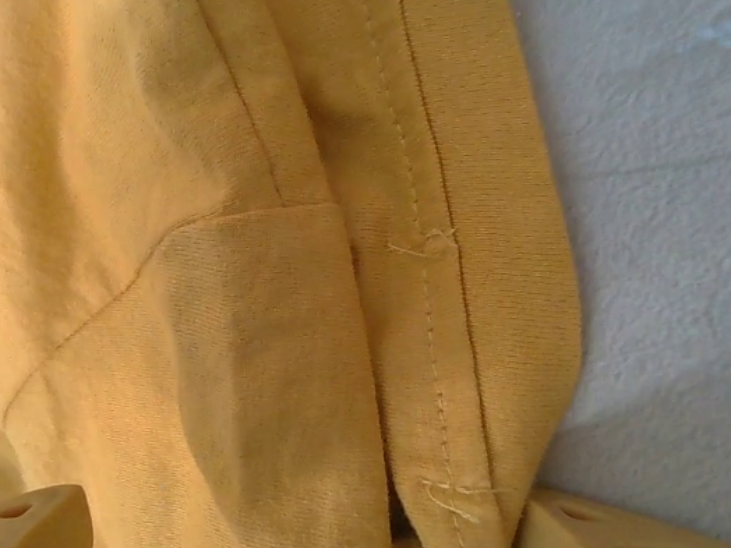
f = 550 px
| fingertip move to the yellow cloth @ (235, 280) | 0.9 cm left, 4.0 cm up, 0.6 cm forward |
